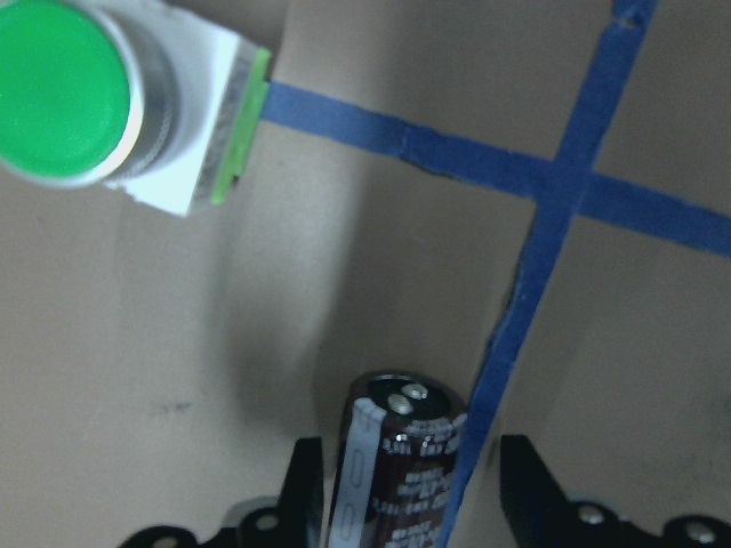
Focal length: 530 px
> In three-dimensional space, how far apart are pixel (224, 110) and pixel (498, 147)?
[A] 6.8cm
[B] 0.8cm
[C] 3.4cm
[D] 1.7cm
[A] 6.8cm
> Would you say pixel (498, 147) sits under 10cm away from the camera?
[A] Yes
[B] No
[B] No
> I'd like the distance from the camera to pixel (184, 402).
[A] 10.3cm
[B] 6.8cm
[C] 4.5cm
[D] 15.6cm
[D] 15.6cm
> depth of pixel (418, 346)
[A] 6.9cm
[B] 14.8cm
[B] 14.8cm
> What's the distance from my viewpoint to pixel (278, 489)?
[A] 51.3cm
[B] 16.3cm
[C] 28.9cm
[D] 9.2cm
[B] 16.3cm
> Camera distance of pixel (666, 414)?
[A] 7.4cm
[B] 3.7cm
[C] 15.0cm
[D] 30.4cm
[C] 15.0cm
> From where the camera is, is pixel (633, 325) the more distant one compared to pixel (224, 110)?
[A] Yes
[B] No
[A] Yes
